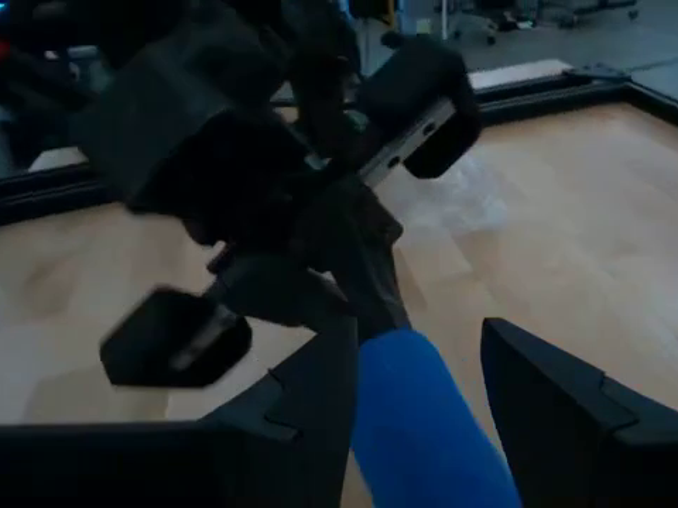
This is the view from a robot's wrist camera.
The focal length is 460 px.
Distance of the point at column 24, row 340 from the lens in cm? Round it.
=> 34 cm
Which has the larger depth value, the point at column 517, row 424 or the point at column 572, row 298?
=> the point at column 572, row 298
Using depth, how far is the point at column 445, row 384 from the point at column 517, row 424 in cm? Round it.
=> 7 cm
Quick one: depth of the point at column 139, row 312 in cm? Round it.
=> 20 cm
